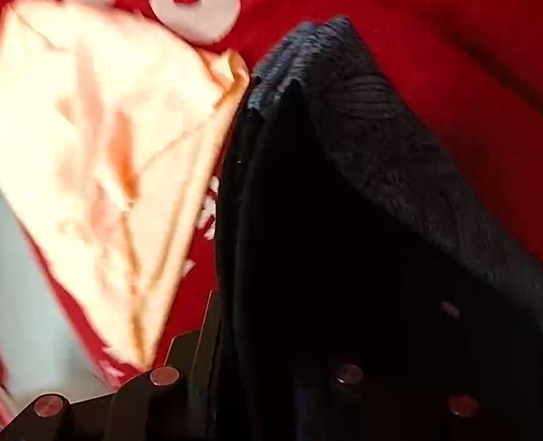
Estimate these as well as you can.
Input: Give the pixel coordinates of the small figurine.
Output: Can't see any small figurine
Input: How far is the surface at (179, 179) to the pale orange garment seen at (112, 149), in cm?
Output: 8.3
Input: how much farther is the surface at (151, 170) compared to the surface at (535, 12)
In cm, please.
Output: 18.3
